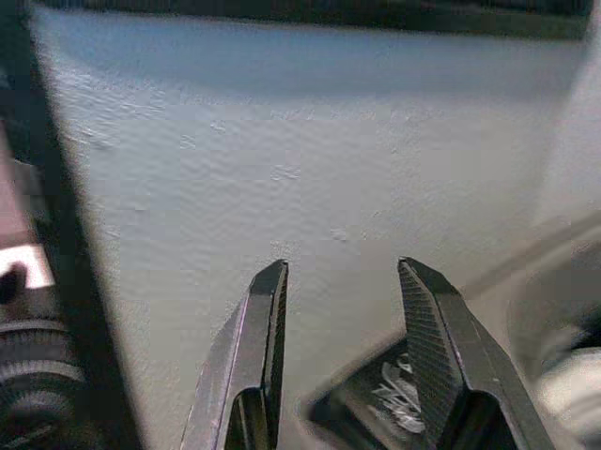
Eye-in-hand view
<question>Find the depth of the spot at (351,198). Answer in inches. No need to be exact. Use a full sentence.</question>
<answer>In this image, the depth of the spot at (351,198) is roughly 15 in.</answer>
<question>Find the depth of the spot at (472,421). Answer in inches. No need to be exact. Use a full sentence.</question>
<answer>In this image, the depth of the spot at (472,421) is roughly 3 in.</answer>
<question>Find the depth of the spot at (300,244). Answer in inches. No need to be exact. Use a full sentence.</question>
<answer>In this image, the depth of the spot at (300,244) is roughly 14 in.</answer>
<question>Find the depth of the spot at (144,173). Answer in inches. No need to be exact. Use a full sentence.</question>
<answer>In this image, the depth of the spot at (144,173) is roughly 10 in.</answer>
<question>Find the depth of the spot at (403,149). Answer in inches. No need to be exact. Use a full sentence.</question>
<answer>In this image, the depth of the spot at (403,149) is roughly 15 in.</answer>
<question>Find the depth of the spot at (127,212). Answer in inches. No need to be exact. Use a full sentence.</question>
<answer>In this image, the depth of the spot at (127,212) is roughly 11 in.</answer>
